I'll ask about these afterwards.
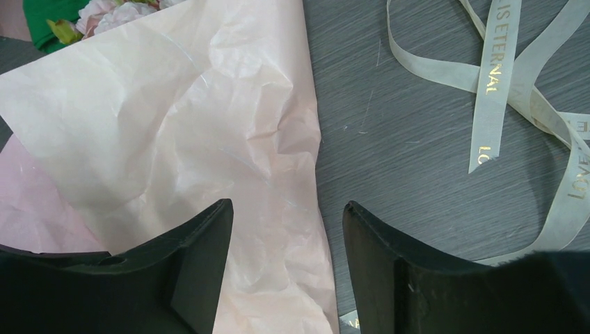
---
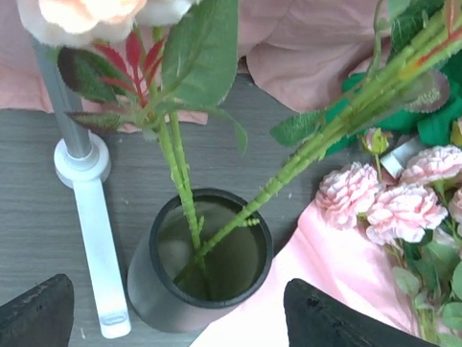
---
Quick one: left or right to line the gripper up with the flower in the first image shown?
left
